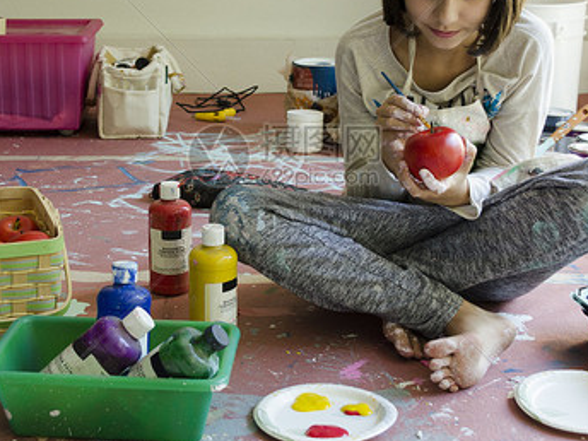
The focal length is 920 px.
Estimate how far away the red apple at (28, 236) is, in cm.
172.1
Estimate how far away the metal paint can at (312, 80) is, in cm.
333.0
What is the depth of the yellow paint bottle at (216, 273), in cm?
168.4
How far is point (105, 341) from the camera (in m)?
1.396
